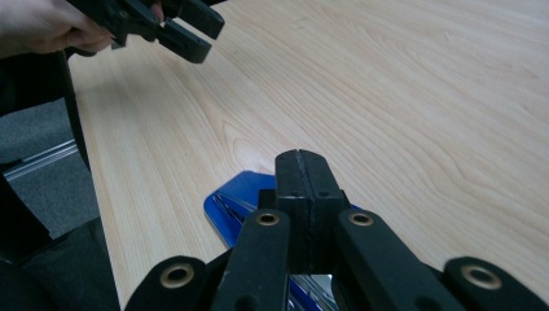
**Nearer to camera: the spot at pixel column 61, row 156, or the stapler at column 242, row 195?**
the stapler at column 242, row 195

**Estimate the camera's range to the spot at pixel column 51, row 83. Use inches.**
approx. 48.4 in

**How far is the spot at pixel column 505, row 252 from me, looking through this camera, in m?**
approx. 0.174 m

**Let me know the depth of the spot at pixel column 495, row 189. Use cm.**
approx. 20.3 cm

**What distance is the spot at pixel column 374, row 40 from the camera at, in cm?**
approx. 35.1 cm

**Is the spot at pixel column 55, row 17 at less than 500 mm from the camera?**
yes

